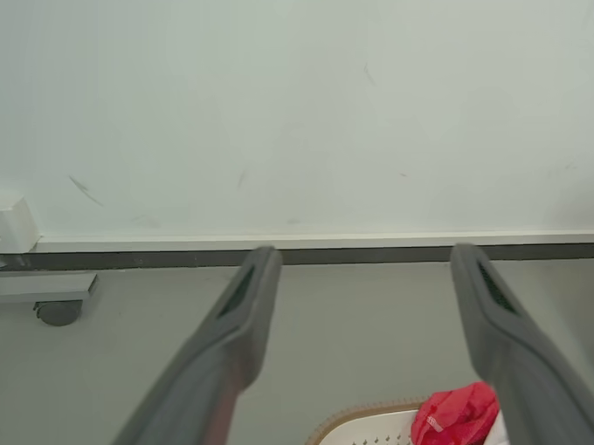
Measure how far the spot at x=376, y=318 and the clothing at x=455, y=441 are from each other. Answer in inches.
The distance separating the spot at x=376, y=318 and the clothing at x=455, y=441 is roughly 12.6 inches.
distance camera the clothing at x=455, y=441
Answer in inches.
Along the camera's viewing axis, the clothing at x=455, y=441 is 16.4 inches out.
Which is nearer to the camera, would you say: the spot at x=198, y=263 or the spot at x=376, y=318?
Between the spot at x=376, y=318 and the spot at x=198, y=263, the nearer to the camera turns out to be the spot at x=376, y=318.
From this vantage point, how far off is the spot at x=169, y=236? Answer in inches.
From the look of it, the spot at x=169, y=236 is 32.4 inches from the camera.
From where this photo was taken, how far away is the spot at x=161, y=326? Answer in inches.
From the lens, the spot at x=161, y=326 is about 29.3 inches away.
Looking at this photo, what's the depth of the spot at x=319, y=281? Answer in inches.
Relative to the camera, the spot at x=319, y=281 sits at a depth of 32.0 inches.
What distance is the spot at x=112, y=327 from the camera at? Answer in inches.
Seen from the camera, the spot at x=112, y=327 lies at a depth of 29.4 inches.
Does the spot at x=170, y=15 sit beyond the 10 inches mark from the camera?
yes
